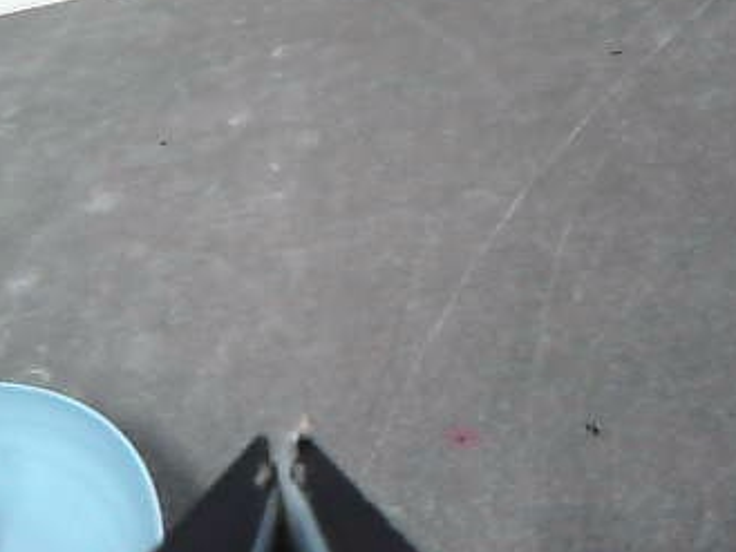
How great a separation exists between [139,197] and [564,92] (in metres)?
0.197

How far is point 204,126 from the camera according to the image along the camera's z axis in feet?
1.671

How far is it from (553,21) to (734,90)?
124 mm

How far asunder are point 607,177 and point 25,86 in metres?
0.381

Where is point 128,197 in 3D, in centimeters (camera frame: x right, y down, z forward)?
(-11.1, -3.7, 46.1)

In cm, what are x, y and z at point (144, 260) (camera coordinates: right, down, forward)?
(-9.3, -0.7, 41.3)

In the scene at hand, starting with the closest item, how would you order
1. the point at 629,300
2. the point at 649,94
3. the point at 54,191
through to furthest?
the point at 629,300 < the point at 649,94 < the point at 54,191

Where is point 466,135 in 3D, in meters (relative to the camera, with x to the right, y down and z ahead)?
(0.043, -0.061, 0.443)

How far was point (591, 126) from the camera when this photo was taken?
1.404ft

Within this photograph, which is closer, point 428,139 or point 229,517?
point 229,517

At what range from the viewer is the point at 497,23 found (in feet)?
1.761

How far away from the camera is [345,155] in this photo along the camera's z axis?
45.3cm

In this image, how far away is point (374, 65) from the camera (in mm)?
526

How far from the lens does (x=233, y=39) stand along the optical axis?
60.1cm

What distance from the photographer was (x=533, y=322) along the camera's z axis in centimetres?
33.2

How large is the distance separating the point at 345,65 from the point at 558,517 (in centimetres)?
32.4

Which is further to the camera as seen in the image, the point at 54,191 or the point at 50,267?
the point at 54,191

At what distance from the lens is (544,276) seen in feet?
1.150

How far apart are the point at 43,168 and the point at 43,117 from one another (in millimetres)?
70

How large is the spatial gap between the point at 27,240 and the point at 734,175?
29.5cm

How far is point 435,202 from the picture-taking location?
1.328 feet

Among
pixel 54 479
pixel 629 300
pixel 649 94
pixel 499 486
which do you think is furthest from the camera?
pixel 649 94

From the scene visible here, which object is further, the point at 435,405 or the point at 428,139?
the point at 428,139
